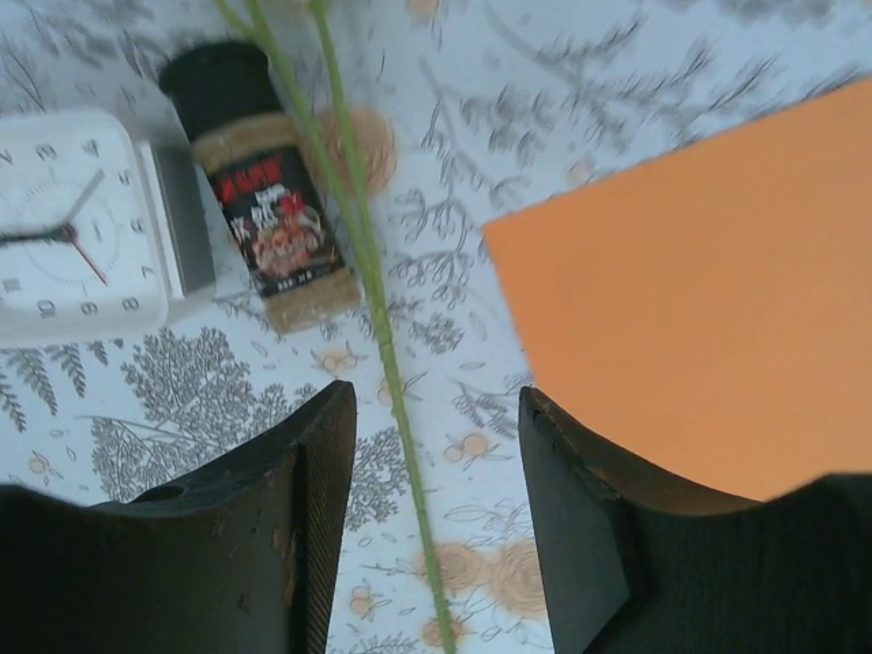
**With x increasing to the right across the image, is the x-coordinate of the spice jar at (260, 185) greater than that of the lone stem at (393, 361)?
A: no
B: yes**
A

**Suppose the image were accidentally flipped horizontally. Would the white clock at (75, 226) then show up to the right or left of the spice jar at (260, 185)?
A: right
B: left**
A

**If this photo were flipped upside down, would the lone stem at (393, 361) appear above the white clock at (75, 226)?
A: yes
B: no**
A

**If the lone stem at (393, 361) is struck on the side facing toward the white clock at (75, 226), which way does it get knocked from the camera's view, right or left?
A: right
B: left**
A

